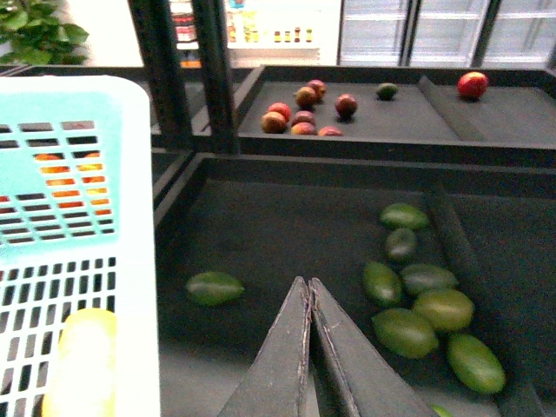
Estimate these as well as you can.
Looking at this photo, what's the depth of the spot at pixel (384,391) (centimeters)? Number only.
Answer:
6.1
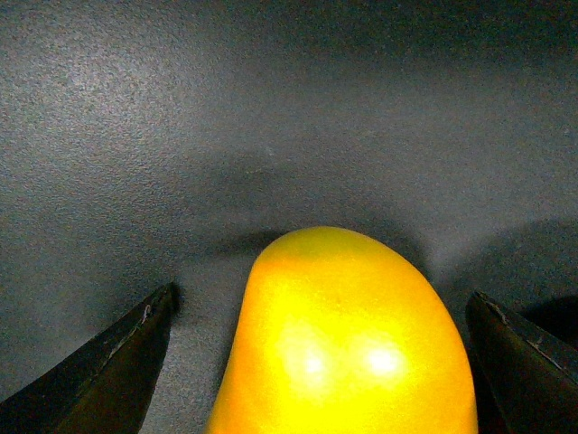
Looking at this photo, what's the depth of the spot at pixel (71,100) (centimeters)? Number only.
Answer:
8.8
